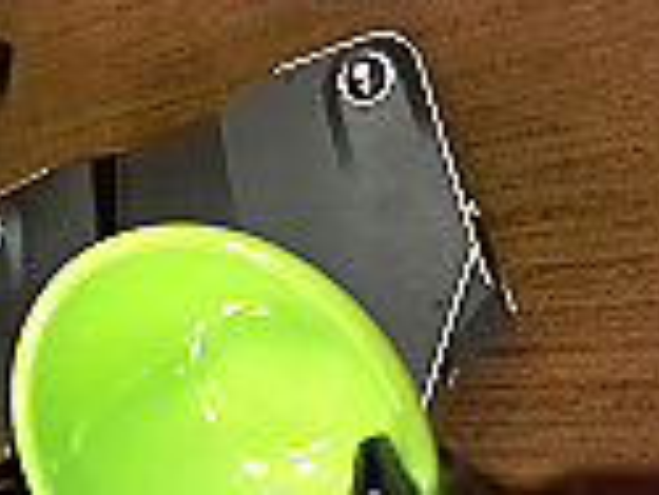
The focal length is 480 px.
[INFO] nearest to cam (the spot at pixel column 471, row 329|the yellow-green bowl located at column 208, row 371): the yellow-green bowl located at column 208, row 371
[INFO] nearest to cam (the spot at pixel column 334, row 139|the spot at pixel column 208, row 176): the spot at pixel column 334, row 139
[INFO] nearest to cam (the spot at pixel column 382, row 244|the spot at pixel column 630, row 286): the spot at pixel column 382, row 244
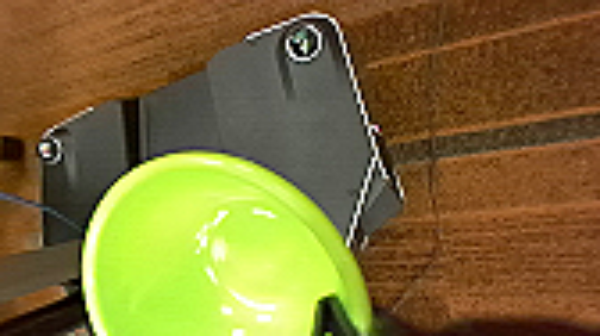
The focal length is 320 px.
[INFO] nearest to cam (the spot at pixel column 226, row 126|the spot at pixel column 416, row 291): the spot at pixel column 226, row 126
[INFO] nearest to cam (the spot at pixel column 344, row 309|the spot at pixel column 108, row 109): the spot at pixel column 344, row 309
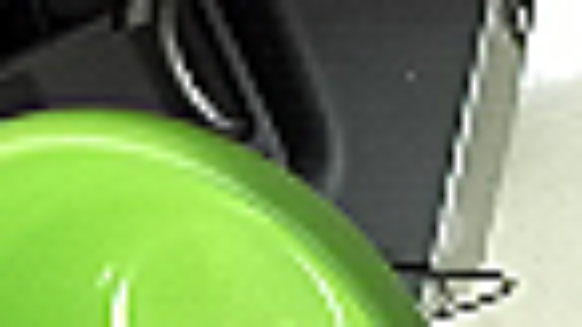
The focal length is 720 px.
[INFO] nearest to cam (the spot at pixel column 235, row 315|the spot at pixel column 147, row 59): the spot at pixel column 235, row 315
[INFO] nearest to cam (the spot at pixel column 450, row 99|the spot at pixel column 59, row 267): the spot at pixel column 59, row 267
